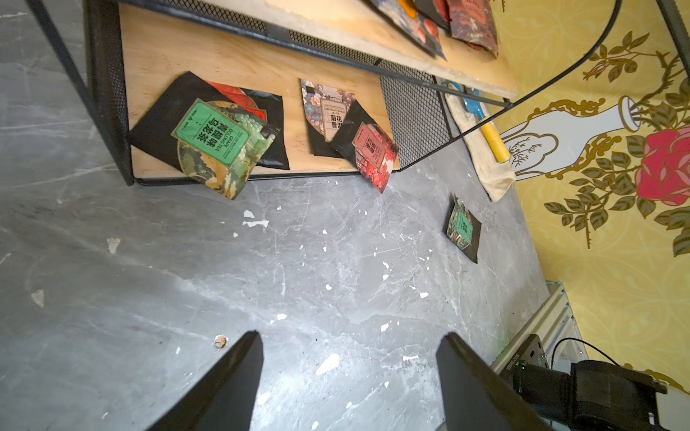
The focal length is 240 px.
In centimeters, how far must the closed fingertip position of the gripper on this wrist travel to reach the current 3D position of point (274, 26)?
12.3

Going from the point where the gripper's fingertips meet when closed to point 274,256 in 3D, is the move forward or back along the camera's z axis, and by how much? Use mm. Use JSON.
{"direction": "forward", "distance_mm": 139}

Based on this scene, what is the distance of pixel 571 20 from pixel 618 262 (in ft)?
1.592

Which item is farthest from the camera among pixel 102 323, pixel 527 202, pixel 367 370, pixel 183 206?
pixel 527 202

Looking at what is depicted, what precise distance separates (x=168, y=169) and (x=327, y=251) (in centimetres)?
15.9

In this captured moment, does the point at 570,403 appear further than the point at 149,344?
Yes

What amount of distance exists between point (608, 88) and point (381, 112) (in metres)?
0.498

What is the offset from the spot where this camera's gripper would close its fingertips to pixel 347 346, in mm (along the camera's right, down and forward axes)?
(1, 85, 158)

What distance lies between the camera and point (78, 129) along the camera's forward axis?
17.9 centimetres

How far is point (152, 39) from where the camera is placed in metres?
0.206

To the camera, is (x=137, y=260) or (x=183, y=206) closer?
(x=137, y=260)

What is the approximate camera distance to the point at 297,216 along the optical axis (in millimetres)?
256

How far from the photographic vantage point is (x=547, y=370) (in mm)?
349

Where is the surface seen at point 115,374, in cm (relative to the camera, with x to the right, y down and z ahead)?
(-15.5, 10.3, 16.1)

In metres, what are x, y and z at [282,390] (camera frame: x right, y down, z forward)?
(-0.056, 0.149, 0.211)

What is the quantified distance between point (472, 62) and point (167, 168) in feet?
0.805

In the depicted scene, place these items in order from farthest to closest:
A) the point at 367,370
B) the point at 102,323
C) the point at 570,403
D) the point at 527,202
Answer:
the point at 527,202 → the point at 570,403 → the point at 367,370 → the point at 102,323

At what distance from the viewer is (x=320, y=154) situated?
0.870 ft

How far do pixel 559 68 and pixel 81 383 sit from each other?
83.9 cm

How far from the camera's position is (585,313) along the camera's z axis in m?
0.558

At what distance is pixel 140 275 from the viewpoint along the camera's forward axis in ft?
0.587

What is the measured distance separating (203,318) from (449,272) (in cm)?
32.4

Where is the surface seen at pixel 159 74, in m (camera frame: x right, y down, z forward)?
(-0.158, -0.106, 0.202)

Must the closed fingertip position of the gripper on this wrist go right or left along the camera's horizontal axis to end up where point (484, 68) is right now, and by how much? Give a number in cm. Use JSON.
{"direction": "right", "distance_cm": 10.8}

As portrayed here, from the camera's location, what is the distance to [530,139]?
59.1 centimetres

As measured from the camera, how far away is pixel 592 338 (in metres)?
0.555
